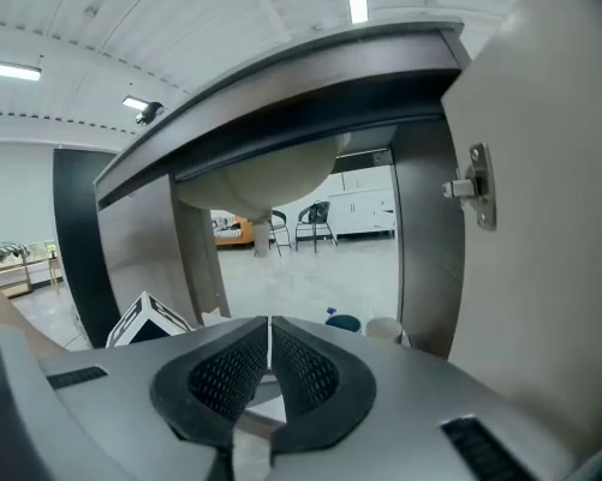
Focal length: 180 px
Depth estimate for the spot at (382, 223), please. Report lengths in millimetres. ~2583 mm
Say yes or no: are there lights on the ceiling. Yes, there are lights on the ceiling.
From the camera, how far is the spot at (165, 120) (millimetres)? ~185 mm
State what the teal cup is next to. a whitish cup
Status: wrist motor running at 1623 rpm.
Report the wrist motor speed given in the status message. The wrist motor is running at 1623 rpm.
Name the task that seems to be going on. reaching into an open cabinet
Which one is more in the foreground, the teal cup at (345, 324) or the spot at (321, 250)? the teal cup at (345, 324)
